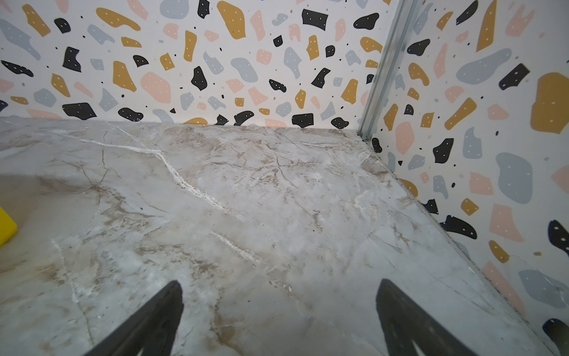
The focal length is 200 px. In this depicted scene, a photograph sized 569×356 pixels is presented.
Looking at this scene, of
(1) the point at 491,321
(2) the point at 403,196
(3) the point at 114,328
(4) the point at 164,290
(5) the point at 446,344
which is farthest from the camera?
(2) the point at 403,196

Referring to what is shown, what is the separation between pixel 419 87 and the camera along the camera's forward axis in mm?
386

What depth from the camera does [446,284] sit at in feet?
0.687

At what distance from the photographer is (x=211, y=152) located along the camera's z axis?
36.0 centimetres

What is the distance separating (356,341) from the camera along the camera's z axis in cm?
16.5

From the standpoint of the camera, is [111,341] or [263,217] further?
[263,217]

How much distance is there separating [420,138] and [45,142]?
0.667 metres

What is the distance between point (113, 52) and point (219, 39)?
20.5 centimetres

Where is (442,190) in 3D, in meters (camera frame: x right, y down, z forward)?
(0.275, 0.024, 0.339)

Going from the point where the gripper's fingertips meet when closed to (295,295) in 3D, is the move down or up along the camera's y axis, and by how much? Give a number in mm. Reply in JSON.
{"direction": "down", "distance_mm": 55}

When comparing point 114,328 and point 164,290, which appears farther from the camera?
point 114,328

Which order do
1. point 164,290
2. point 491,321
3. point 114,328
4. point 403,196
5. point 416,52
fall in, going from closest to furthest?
point 164,290 < point 114,328 < point 491,321 < point 403,196 < point 416,52

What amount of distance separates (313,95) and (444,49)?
0.797 ft

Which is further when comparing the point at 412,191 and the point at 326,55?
the point at 326,55

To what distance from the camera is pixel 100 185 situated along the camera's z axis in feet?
0.894

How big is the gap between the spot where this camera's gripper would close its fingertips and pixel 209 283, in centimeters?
12.4

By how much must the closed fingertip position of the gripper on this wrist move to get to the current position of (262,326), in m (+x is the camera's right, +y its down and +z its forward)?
(-0.014, 0.068, 0.073)

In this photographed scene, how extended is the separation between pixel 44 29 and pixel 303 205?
53.9 cm

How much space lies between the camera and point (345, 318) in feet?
0.580

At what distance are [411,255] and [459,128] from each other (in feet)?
0.720

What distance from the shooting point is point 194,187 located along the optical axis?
0.286 meters

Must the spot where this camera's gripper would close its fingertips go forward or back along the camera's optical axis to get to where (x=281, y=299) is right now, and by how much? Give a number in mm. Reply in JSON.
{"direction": "forward", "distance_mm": 90}

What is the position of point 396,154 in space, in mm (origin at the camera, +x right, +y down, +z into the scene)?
(259, -44, 443)

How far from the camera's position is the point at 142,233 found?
0.223m

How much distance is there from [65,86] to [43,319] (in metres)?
0.449

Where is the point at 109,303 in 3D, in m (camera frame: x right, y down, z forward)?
(-0.145, 0.102, 0.169)

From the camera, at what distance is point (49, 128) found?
1.220 feet
